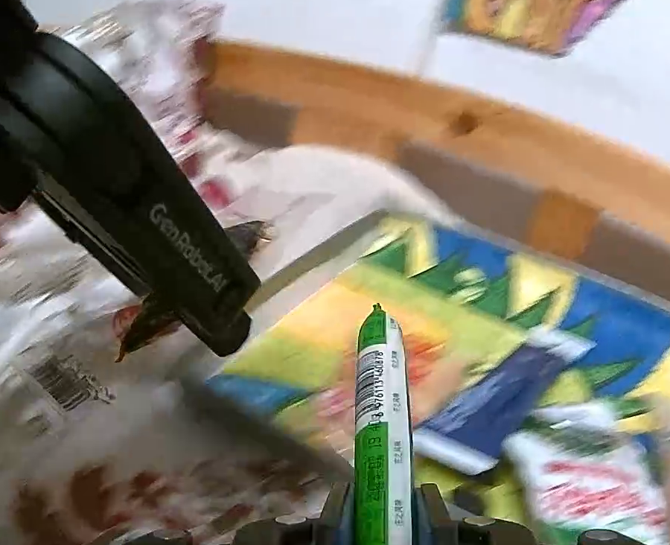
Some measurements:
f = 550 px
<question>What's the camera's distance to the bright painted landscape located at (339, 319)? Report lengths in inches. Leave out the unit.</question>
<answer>15.9</answer>
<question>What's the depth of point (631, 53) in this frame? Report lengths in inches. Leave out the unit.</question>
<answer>16.5</answer>
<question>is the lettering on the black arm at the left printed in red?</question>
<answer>No, the lettering on the black arm is light grey or white.</answer>
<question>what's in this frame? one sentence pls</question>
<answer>A gripper is holding a slim packaged item upright, with a colorful painted picture, some packets and a clear plastic wrapper behind it, and a wooden rail and white wall at the back.</answer>
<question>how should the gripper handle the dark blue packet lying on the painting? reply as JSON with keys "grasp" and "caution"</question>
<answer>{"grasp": "pinch it gently across its narrow width near the middle", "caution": "avoid pressing down hard or scraping the painting underneath"}</answer>
